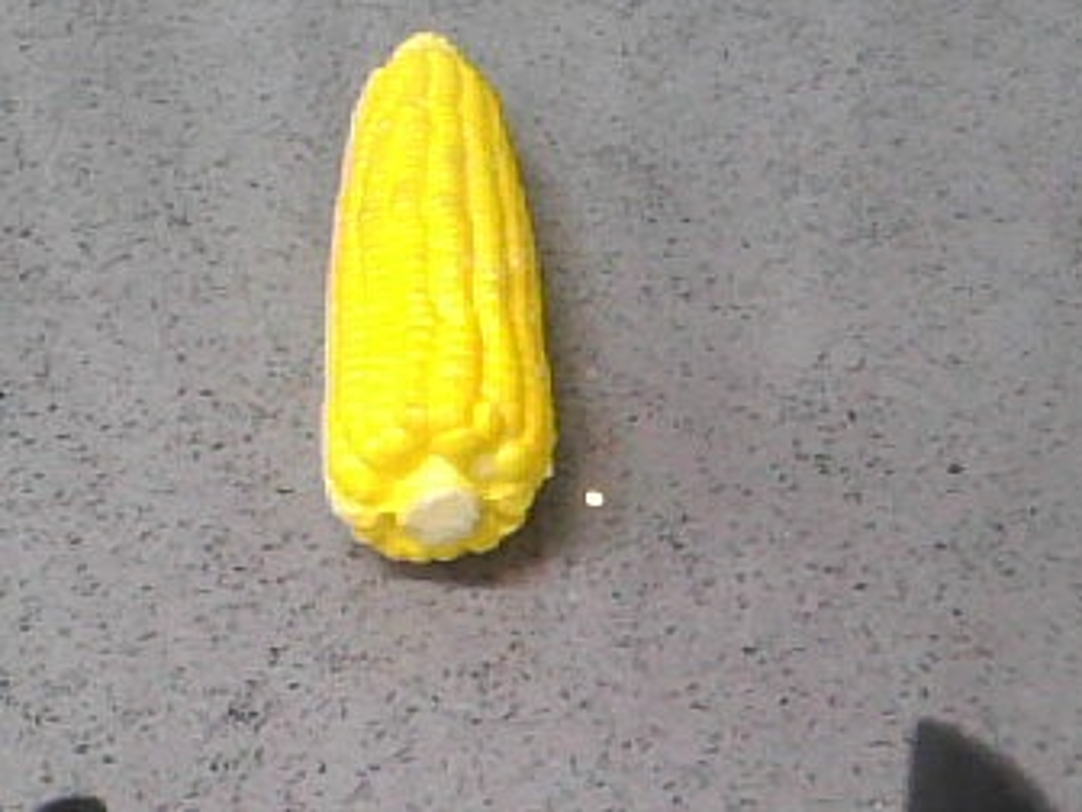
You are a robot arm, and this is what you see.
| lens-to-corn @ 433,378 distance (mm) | 316 |
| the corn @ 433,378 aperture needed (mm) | 46 |
